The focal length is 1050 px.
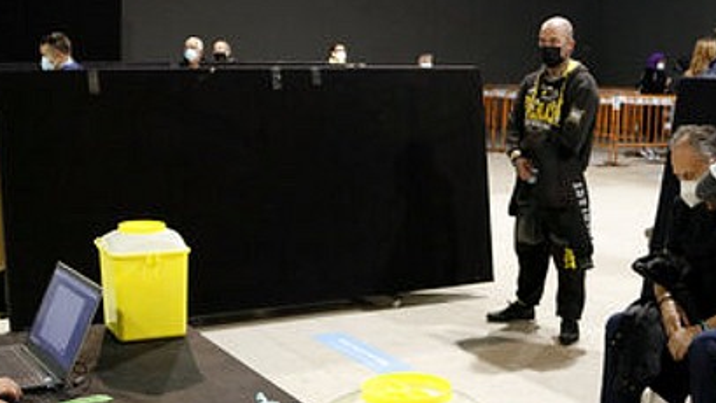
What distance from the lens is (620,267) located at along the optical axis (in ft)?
25.3

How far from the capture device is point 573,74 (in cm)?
557

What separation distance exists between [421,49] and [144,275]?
48.2ft

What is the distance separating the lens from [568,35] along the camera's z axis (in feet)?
18.4

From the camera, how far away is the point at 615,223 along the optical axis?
375 inches

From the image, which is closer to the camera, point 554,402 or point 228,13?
point 554,402

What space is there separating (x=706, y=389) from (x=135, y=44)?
1207 cm

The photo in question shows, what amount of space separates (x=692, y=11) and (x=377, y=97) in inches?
514

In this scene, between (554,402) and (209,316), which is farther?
(209,316)

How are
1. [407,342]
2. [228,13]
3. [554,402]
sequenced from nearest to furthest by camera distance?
[554,402] < [407,342] < [228,13]

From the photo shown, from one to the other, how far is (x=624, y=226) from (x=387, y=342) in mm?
4304

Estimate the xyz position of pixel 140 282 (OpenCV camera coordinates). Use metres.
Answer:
(-0.62, 0.23, 3.00)

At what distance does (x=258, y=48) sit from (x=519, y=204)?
10412mm

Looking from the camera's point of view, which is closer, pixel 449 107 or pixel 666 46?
pixel 449 107

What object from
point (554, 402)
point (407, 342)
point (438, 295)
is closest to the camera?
point (554, 402)

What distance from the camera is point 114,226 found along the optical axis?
18.1ft

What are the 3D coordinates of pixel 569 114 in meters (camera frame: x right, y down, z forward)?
(1.09, -0.45, 5.53)

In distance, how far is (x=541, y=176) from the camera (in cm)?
561

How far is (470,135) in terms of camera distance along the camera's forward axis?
6580mm

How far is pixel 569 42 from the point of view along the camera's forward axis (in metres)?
5.67

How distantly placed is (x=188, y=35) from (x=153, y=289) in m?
12.3

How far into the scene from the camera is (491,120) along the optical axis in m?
16.7

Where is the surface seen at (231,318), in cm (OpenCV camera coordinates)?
(-73, 68, 609)
